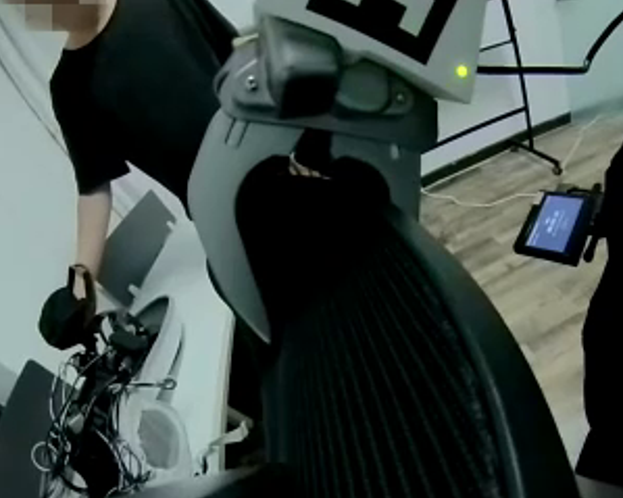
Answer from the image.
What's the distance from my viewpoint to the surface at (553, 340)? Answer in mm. 1019 mm, roughly.
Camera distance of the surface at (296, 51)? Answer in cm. It's about 11.4 cm away.
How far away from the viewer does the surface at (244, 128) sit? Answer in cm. The camera is 14.3 cm from the surface at (244, 128).
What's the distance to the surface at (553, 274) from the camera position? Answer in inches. Looks like 48.4 in.
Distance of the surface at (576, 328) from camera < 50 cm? Nope.
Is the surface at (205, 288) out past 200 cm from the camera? Nope.
